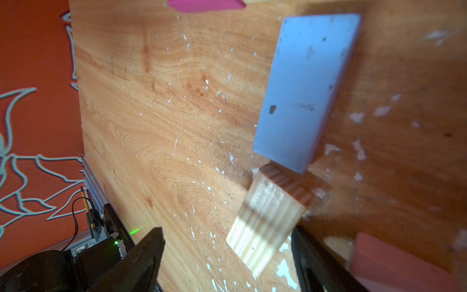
- claw alignment to the plain wood block at x=276, y=203: 0.9 in to the right; 1.0 in up.
- Fingers up or down in cam image for the light-blue block at x=317, y=39: Up.
- the plain wood block at x=276, y=203 camera depth: 3.3 in.
- side offset the light-blue block at x=317, y=39: 1.4 in to the right.
